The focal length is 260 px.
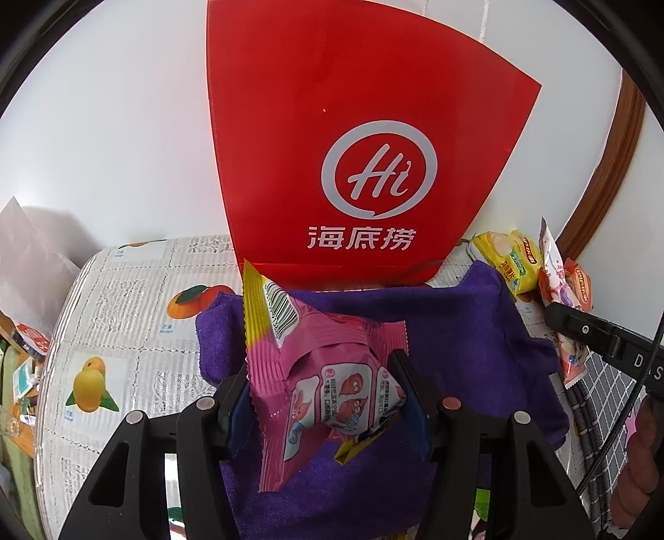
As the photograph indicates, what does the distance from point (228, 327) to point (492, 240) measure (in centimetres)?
36.3

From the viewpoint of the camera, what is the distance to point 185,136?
8.47 inches

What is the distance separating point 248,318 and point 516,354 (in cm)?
29.8

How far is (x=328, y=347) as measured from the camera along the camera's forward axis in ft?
0.28

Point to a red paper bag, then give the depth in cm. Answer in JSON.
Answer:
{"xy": [365, 158], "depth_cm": 14.9}

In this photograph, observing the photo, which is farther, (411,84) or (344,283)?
(344,283)

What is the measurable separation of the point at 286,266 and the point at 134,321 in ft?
0.61

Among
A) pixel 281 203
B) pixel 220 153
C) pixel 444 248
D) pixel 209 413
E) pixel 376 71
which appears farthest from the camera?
pixel 444 248

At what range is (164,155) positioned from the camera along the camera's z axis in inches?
8.85

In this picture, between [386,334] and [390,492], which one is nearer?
[386,334]

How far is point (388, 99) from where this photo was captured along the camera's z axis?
0.375 ft

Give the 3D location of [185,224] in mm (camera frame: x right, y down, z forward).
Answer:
(-196, -88, 307)

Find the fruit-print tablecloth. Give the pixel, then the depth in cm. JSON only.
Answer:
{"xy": [125, 332], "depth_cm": 21.4}

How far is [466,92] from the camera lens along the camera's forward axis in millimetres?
106

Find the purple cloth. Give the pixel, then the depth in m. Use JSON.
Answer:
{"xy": [465, 332], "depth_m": 0.260}

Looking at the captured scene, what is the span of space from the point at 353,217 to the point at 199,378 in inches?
7.64

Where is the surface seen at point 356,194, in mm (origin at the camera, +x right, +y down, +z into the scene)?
(21, -68, 174)

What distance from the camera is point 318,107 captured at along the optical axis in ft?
0.39

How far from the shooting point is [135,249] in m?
0.29

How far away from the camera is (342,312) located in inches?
9.53
